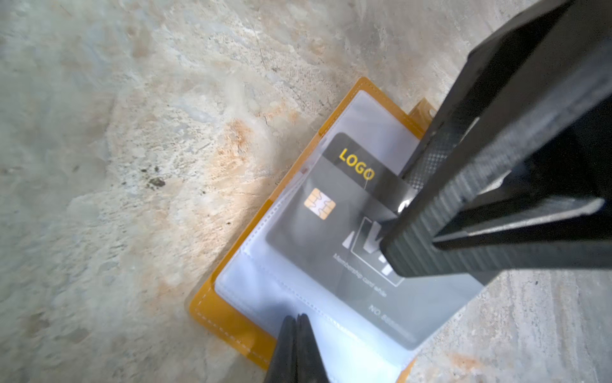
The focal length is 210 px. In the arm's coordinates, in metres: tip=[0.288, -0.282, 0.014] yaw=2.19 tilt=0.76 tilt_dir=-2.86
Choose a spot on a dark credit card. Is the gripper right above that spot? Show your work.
Dark credit card: pixel (331, 232)
Where the gripper would land: (286, 321)
Error right in the picture ≈ 0.012 m
Error up in the picture ≈ 0.037 m
Picture right, in the arm's axes = (cos(yaw), sin(yaw)) = (cos(2.19), sin(2.19)) = (-0.580, 0.814)
Picture up, in the arm's axes = (-sin(yaw), cos(yaw)) = (-0.814, -0.580)
Move = error right × picture right + error up × picture up = 0.012 × (-0.580, 0.814) + 0.037 × (-0.814, -0.580) = (-0.037, -0.012) m
New position = tip + move = (0.288, -0.282) + (-0.037, -0.012) = (0.251, -0.294) m
Length of the move = √((-0.037)² + (-0.012)²) = 0.039 m
Lined up (within 0.02 m)? 0.039 ≥ 0.02, so no
